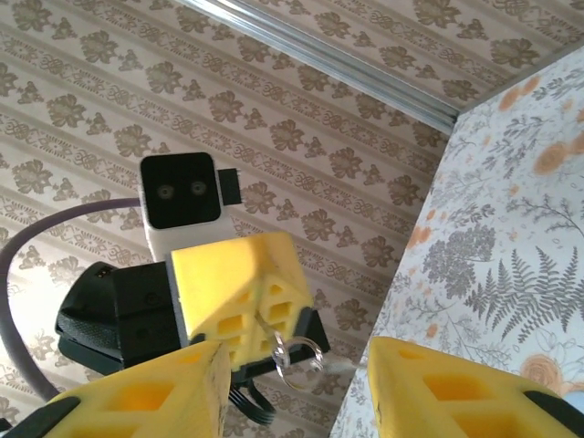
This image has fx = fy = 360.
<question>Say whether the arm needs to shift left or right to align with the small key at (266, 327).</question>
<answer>left</answer>
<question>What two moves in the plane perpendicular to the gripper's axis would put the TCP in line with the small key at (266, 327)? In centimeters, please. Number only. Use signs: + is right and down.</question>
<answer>-1.2, 2.4</answer>
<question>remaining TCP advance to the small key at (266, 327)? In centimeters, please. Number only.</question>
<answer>3.7</answer>
